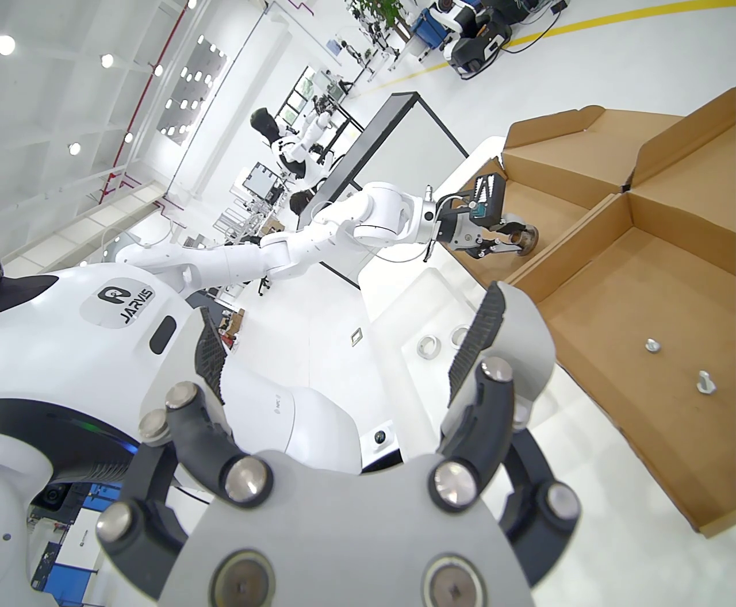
Let me know the depth of the spot at pixel (608, 555). I need it in metres. Answer in a sentence.
Answer:
The estimated depth of the spot at pixel (608, 555) from the camera is 0.23 m.
Let me know the depth of the spot at pixel (608, 183). I need it in metres. Answer in a sentence.
Answer:
The estimated depth of the spot at pixel (608, 183) from the camera is 0.37 m.
Let me know the depth of the spot at pixel (69, 197). I need it in metres. Answer in a sentence.
Answer:
The estimated depth of the spot at pixel (69, 197) from the camera is 4.18 m.
Let me know the depth of the spot at pixel (88, 195). I need it in metres. Answer in a sentence.
Answer:
The estimated depth of the spot at pixel (88, 195) from the camera is 4.63 m.
